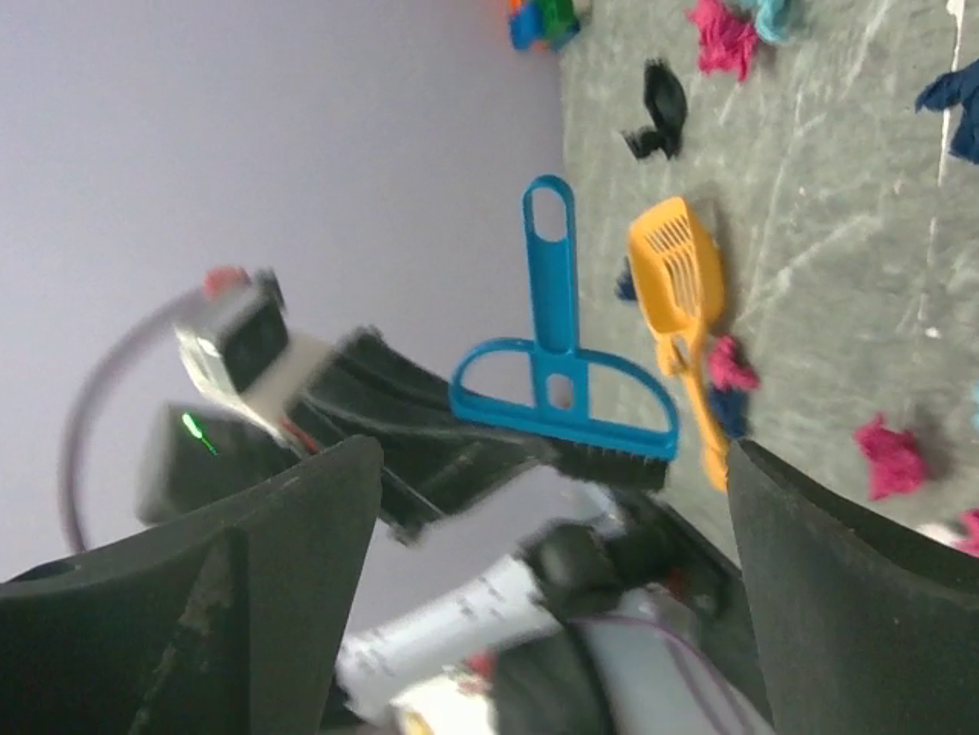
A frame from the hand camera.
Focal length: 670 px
Does the TCP fall short of the blue brush at x=557, y=356 after 4.2 centimeters along its heading?
=> Yes.
